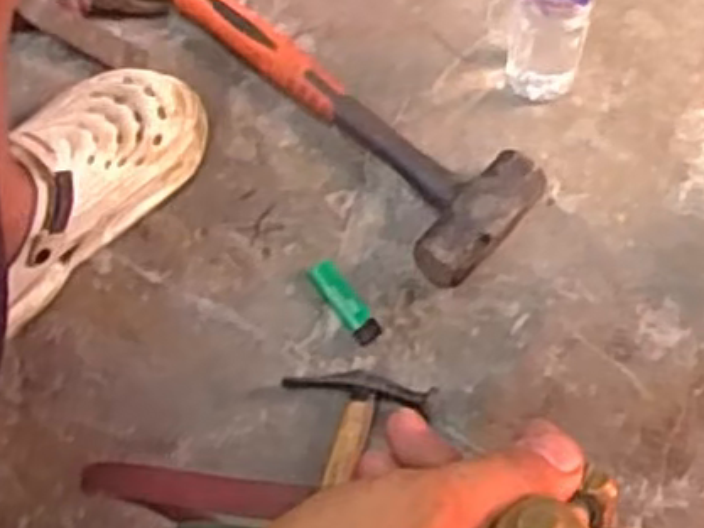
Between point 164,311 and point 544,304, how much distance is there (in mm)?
319

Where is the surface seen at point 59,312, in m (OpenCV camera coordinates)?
(-0.242, 0.041, 0.908)

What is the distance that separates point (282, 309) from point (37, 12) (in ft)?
1.17

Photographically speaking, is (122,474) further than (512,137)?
No

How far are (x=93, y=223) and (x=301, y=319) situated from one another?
186mm

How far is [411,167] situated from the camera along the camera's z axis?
914mm

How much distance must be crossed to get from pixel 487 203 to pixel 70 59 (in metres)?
0.42

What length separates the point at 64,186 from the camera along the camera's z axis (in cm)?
84.6

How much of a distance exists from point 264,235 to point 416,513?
0.65 metres

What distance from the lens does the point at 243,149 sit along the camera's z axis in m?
0.96

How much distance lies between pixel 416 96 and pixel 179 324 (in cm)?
29.2

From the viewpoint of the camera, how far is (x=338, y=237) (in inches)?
36.39

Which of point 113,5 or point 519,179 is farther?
point 113,5

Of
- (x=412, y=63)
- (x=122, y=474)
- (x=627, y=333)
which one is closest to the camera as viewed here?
(x=122, y=474)

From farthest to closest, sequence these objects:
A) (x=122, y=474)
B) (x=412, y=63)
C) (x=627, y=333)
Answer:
(x=412, y=63) → (x=627, y=333) → (x=122, y=474)

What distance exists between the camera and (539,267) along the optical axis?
35.57 inches

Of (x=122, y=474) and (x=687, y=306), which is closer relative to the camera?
(x=122, y=474)

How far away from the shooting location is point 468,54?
98.4cm

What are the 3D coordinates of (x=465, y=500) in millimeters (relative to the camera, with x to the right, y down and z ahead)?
(32, 67, 298)

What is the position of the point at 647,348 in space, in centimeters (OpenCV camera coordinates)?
(24.5, 7.0, 87.2)

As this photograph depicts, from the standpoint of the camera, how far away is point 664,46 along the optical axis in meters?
0.98

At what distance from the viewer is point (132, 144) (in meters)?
0.89

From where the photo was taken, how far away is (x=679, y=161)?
3.071ft
